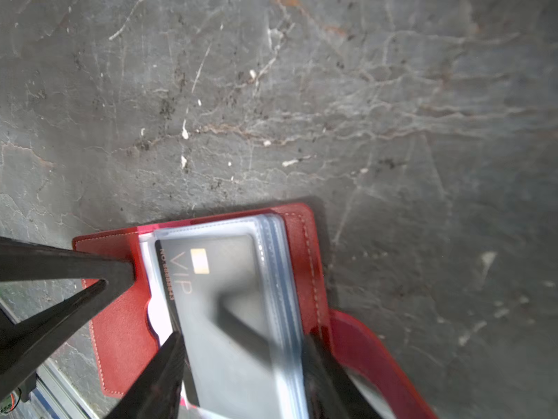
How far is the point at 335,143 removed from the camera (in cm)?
8.8

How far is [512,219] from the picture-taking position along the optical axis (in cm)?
7.8

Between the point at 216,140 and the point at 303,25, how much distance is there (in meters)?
0.051

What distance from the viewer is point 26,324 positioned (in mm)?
100

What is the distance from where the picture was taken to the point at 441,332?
0.089m

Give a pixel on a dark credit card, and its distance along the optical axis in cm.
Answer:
[213,290], 10.2 cm

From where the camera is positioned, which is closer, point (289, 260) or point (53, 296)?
point (289, 260)

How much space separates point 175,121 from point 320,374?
11.3 cm

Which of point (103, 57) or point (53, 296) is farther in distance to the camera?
point (53, 296)

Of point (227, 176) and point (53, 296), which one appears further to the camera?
point (53, 296)

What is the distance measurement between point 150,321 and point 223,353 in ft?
0.200

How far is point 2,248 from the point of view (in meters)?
0.082

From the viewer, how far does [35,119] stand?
0.476 ft

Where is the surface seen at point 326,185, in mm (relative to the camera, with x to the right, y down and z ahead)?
(17, -8, 92)

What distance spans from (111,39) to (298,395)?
0.597ft

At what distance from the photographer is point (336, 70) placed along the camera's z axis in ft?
0.276

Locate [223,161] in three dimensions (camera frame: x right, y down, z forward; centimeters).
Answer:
(-2.6, -2.0, 10.3)

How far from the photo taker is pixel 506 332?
0.274ft

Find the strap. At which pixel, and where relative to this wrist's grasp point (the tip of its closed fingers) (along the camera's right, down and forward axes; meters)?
(376, 348), offset (0.051, -0.002, 0.001)
